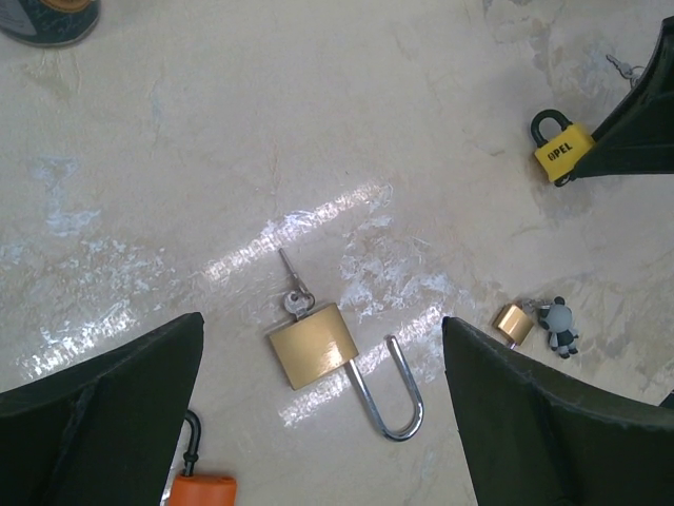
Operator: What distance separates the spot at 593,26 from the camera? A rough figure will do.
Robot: 46 centimeters
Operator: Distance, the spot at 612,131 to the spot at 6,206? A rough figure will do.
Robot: 46 centimeters
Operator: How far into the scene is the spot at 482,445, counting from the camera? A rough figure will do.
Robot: 11 centimeters
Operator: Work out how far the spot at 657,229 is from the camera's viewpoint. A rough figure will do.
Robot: 45 centimeters
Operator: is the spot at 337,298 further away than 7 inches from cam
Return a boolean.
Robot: true
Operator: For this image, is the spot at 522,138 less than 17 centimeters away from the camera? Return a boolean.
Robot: false
